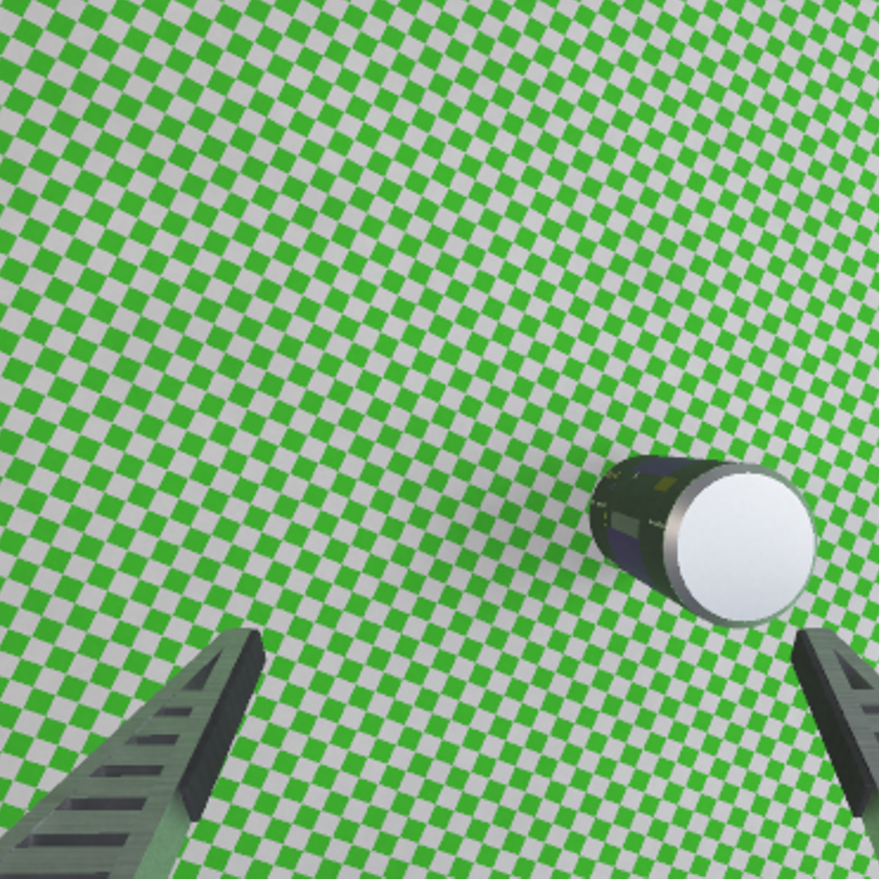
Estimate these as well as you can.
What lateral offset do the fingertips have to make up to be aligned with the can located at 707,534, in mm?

Estimate: 68 mm to the right.

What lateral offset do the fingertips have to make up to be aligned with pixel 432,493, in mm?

Estimate: 53 mm to the left.

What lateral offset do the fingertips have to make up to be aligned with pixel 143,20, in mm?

Estimate: 191 mm to the left.

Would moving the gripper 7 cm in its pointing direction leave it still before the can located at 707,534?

yes

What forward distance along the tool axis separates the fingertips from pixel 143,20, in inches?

Something like 12.3 in.

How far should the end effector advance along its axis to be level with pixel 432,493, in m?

0.217 m from the fingertips.

